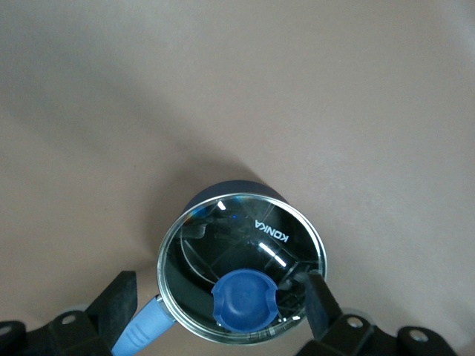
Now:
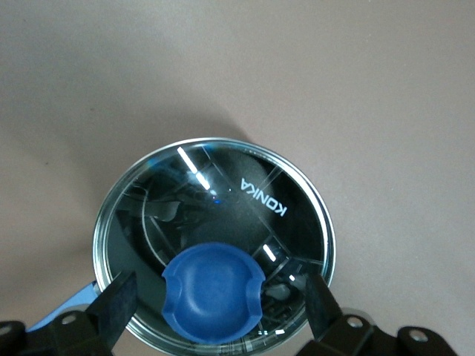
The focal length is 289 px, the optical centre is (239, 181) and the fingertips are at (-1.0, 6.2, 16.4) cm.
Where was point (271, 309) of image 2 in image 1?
[287, 302]
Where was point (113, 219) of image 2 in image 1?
[168, 254]
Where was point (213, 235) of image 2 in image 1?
[239, 259]
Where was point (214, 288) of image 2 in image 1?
[245, 297]
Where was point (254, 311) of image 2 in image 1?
[272, 309]
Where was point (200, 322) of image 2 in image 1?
[237, 319]
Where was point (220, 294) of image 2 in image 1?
[249, 300]
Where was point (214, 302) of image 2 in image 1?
[246, 306]
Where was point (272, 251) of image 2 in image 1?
[282, 258]
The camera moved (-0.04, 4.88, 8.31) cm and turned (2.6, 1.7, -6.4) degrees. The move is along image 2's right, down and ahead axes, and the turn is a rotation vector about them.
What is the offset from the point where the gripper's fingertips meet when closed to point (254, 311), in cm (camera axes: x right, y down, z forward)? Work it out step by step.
Match in image 1: (272, 309)
Lens distortion: small, but the shift is too small to rely on once the turn is undone
Depth ≈ 15.6 cm
Right of the camera = (x − centre x) × depth / focal length = (254 − 239) × 15.6 / 289 = 0.8 cm
Down from the camera = (y − centre y) × depth / focal length = (311 − 181) × 15.6 / 289 = 7.0 cm
From the fingertips = (right, down, depth) − fingertips = (0.8, 7.0, 15.6) − (-1.0, 6.2, 16.4) = (1.8, 0.8, -0.8) cm
Would the fingertips close on that exact spot? yes
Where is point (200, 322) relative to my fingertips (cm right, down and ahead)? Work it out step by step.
Match in image 1: (237, 319)
Lens distortion: small, but the shift is too small to rely on once the turn is undone
Depth ≈ 15.8 cm
Right of the camera = (x − centre x) × depth / focal length = (200 − 239) × 15.8 / 289 = -2.1 cm
Down from the camera = (y − centre y) × depth / focal length = (322 − 181) × 15.8 / 289 = 7.7 cm
From the fingertips = (right, down, depth) − fingertips = (-2.1, 7.7, 15.8) − (-1.0, 6.2, 16.4) = (-1.1, 1.5, -0.6) cm
Would the fingertips close on that exact spot? maybe
